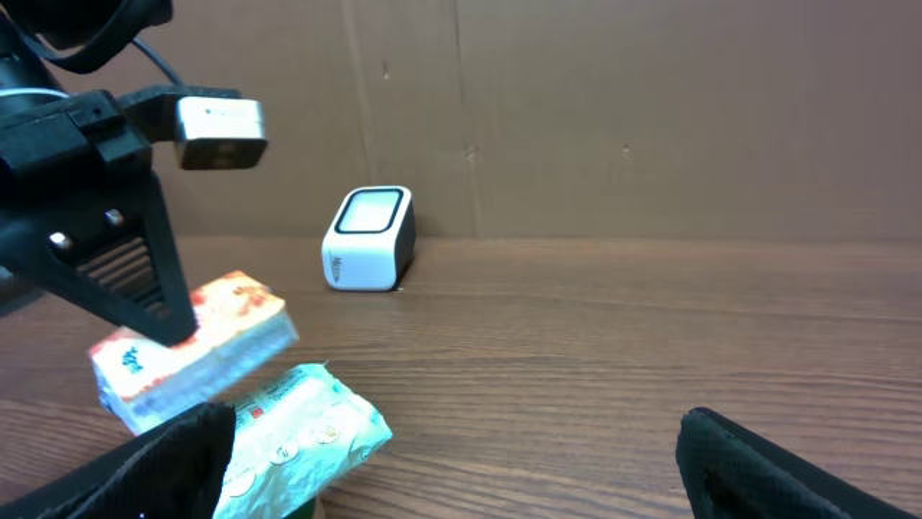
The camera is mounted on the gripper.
What move in the plane normal to the approach direction makes the tool tip face the pale green packet head-on? Answer in millimeters. Leave out the unit. Use signs: + is right and down. (-67, +89)
Does the end effector have to travel left to line up with the small white barcode scanner @ 369,240? Reply YES or NO. YES
Tell me whether the jaws would still fall short of the pale green packet once pushed 40 millimeters along their axis. Reply YES or NO. YES
How far past the fingertips, in the pointing direction, is the small white barcode scanner @ 369,240? Answer in millimeters. Leave out the unit. 410
